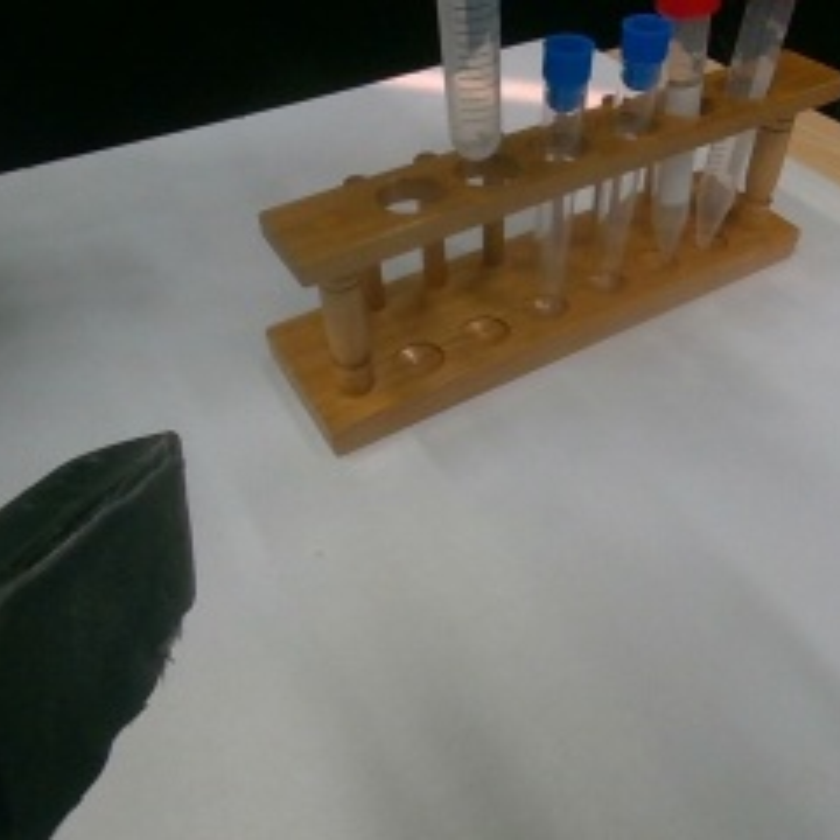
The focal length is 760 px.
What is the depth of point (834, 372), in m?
0.310
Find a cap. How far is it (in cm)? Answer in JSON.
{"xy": [568, 47], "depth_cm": 23.8}
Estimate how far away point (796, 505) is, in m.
0.265
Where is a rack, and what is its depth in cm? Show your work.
Location: (407, 341)
Edges: (270, 346), (791, 123)
Span in pixels = √((791 - 270)² + (346 - 123)²) = 567 px
True span ≈ 23.5 cm
Distance = focal length · true span / span in pixels = 760 · 23.5 / 567 = 31.5 cm
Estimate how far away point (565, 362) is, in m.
0.317
